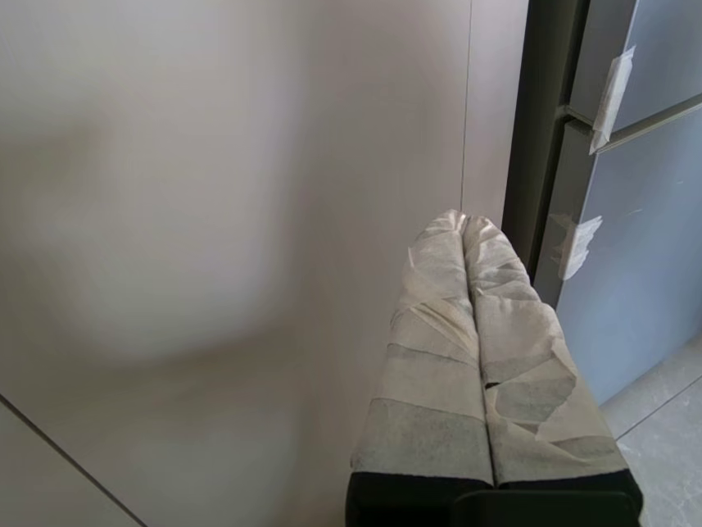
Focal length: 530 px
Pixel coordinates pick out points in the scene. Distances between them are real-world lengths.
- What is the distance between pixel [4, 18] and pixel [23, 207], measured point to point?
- 12.0 cm
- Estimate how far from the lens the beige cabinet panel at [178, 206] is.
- 43.1 cm
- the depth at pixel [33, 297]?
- 42.2 cm
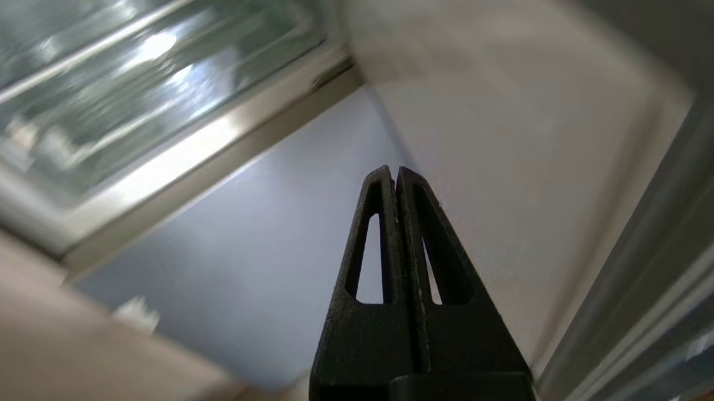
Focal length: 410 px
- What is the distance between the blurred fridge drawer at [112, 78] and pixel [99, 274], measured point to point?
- 27.9 cm
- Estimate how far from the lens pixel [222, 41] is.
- 60.4 cm
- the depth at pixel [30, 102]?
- 50.5 cm
